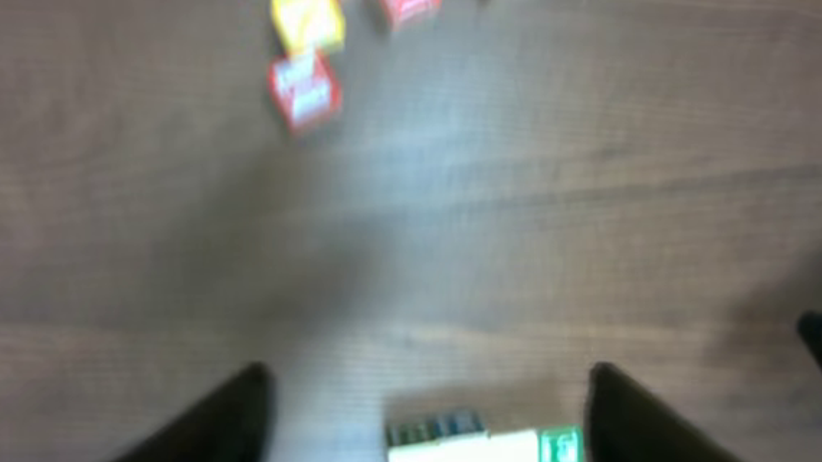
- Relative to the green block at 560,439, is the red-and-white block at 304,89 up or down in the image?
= up
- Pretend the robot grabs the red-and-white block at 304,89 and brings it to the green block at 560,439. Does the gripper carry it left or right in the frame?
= right
